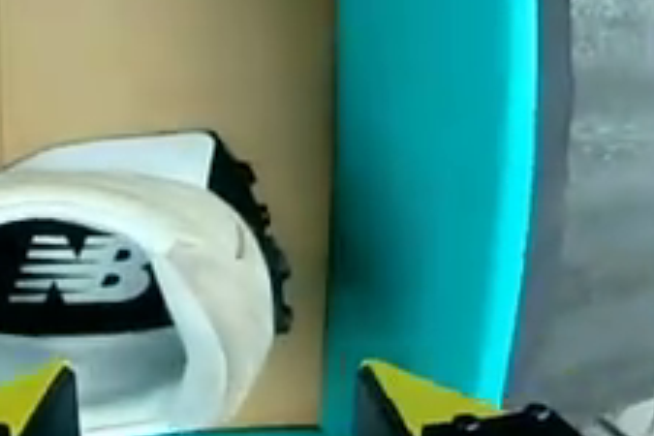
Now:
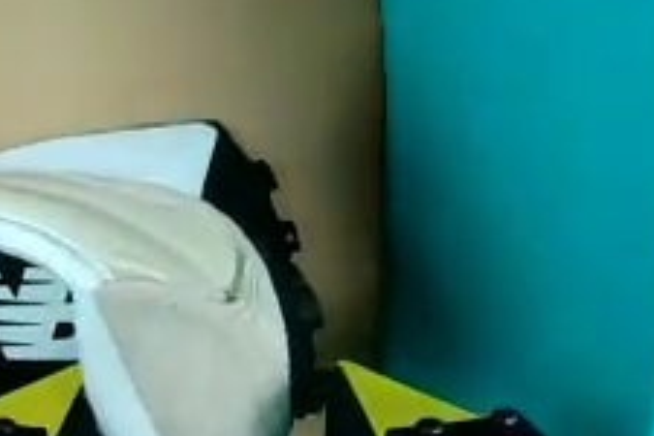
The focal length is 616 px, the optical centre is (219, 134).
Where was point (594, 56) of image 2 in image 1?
[463, 114]
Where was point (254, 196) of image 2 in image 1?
[240, 187]
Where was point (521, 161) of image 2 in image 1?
[422, 169]
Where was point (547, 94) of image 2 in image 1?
[438, 130]
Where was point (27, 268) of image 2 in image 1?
[91, 236]
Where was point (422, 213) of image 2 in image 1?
[361, 198]
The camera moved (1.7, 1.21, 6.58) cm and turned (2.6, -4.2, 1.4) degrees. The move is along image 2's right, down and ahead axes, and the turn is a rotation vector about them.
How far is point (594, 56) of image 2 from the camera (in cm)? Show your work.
In image 1: (463, 114)
Lens distortion: too large to triangulate
Estimated depth: about 8.3 cm
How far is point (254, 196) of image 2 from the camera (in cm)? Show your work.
In image 1: (240, 187)
Lens distortion: small
Corrected for the turn = (240, 187) rotated by (-2.6, 4.2, -1.4) degrees = (287, 215)
Shift in x = 287 - 254 = 33 px
Pixels from centre = 287 - 219 = 68 px
Depth = (focal length * move right - pixels from centre * move ahead) / shift = (616 * 1.7 - 68 * 6.58) / 33 = (1047.2 - 447.44) / 33 = 599.76 / 33 = 18.2 cm
